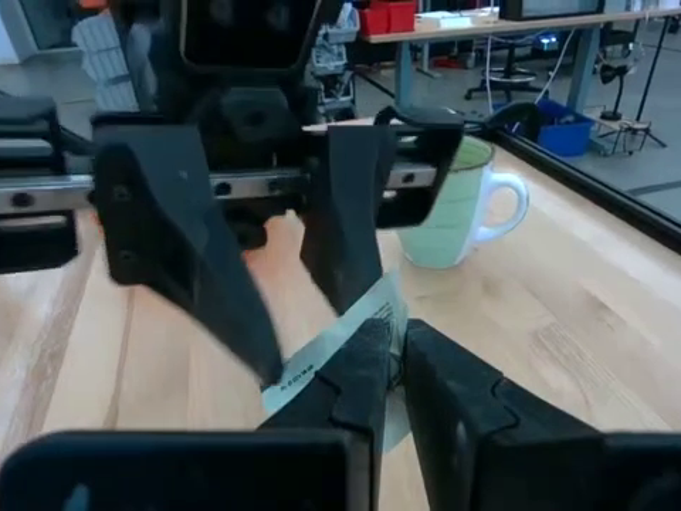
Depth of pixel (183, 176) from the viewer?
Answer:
Roughly 13.4cm.
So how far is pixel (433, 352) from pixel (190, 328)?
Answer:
Roughly 32.1cm.
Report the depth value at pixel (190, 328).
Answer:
About 37.2cm from the camera.
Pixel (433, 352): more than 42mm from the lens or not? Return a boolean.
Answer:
true
